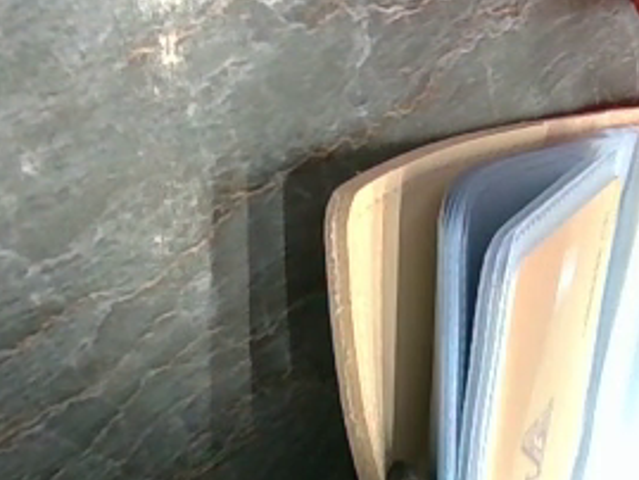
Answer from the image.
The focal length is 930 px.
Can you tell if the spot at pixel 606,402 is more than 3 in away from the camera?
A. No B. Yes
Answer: B
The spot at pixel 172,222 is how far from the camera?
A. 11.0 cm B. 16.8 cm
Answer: A
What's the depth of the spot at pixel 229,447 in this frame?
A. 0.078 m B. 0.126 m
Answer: B
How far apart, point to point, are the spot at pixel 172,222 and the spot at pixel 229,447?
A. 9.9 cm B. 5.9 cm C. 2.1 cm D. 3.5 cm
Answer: D
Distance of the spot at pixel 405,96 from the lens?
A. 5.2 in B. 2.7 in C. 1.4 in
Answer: A
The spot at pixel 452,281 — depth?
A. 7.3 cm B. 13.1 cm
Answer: B
